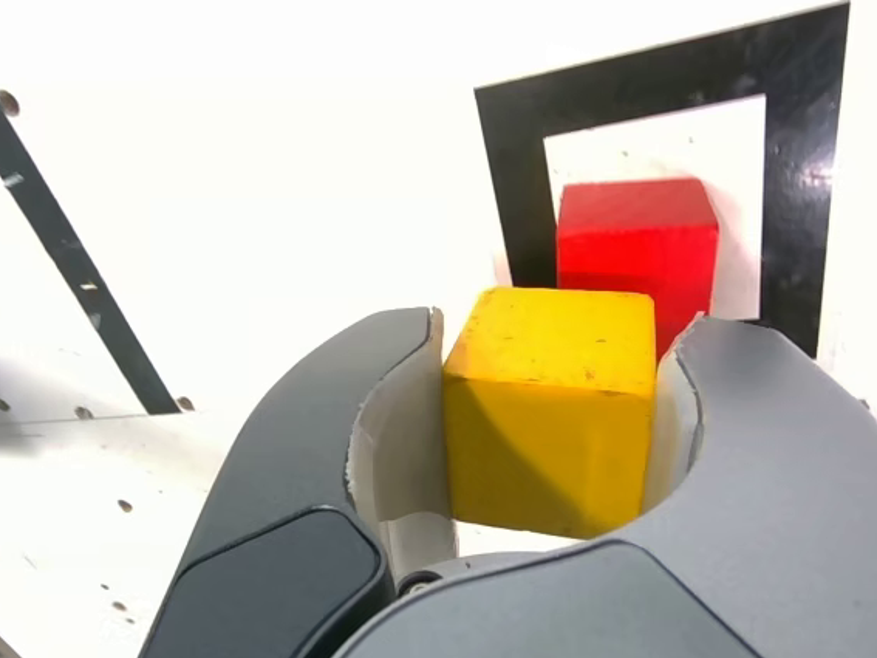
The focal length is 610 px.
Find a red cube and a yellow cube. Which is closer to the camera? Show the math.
Red cube: pixel (634, 236), depth ≈ 15.2 cm
Yellow cube: pixel (548, 370), depth ≈ 11.2 cm
Depths: 11.2 < 15.2
Closer to the camera: yellow cube
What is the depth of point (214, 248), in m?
0.231
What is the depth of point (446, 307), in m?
0.222
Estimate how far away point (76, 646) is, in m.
0.466
